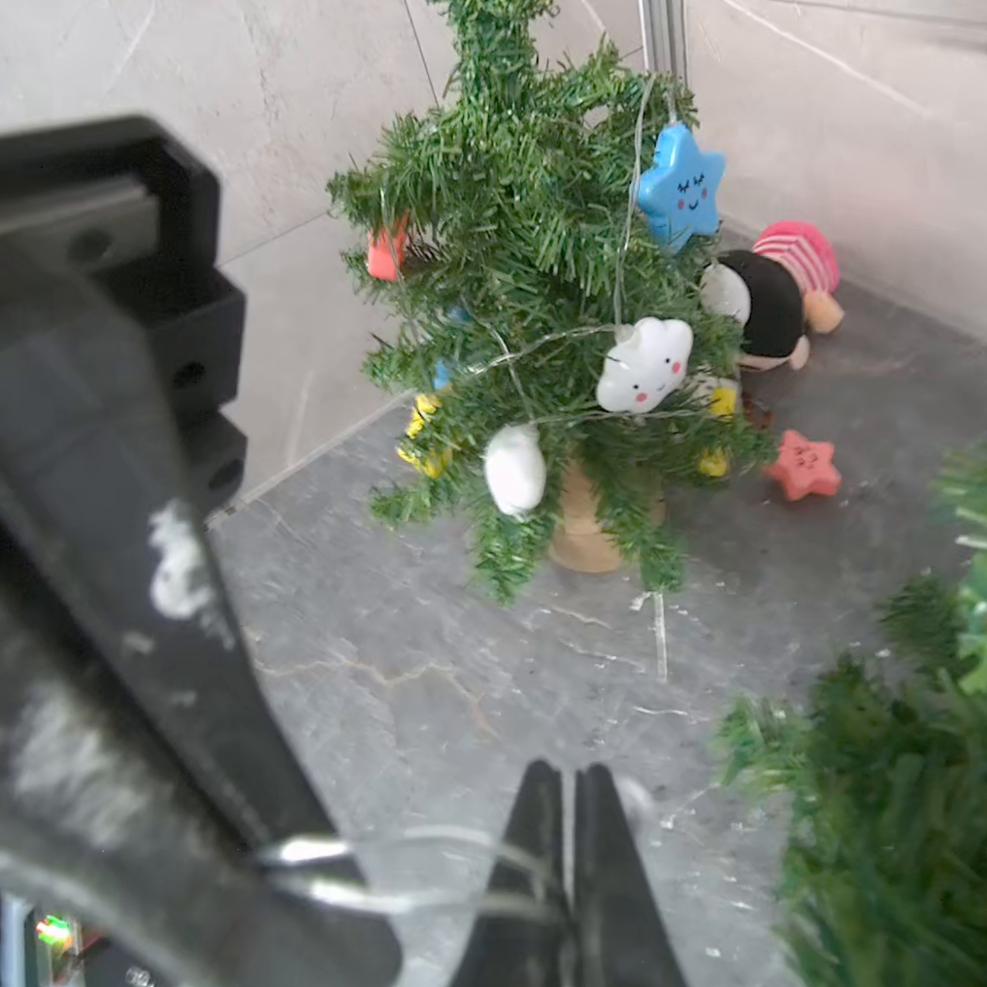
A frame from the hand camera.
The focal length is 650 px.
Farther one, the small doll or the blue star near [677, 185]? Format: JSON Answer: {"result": "small doll"}
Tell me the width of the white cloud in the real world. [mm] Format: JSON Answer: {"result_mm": 40}
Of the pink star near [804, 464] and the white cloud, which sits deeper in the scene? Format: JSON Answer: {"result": "pink star"}
